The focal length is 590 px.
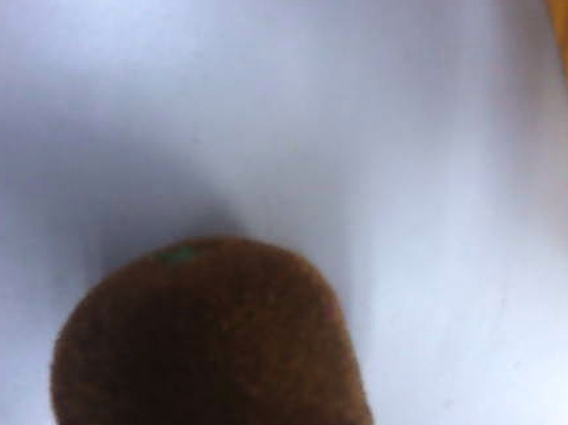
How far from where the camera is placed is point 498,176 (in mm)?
137

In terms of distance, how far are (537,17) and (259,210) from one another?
73mm

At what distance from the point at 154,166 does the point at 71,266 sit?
28 millimetres

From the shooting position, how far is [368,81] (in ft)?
0.41

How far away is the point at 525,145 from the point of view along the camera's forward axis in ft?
0.45

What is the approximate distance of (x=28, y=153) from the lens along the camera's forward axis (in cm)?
11.7

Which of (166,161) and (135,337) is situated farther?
(166,161)

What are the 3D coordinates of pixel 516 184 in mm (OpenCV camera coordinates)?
(53, -7, 138)

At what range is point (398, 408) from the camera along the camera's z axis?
148 mm

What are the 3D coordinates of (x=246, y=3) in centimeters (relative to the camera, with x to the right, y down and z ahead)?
(-0.8, -4.2, 11.7)

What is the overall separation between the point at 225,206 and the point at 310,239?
2.1cm

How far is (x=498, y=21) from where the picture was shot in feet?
0.42

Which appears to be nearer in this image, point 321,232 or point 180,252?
point 180,252

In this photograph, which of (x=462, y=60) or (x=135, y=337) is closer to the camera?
(x=135, y=337)

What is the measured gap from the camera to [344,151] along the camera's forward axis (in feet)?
0.42

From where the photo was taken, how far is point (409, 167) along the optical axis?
0.13m

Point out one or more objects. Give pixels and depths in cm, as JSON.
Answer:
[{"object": "kiwifruit", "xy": [210, 383], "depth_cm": 9.0}]
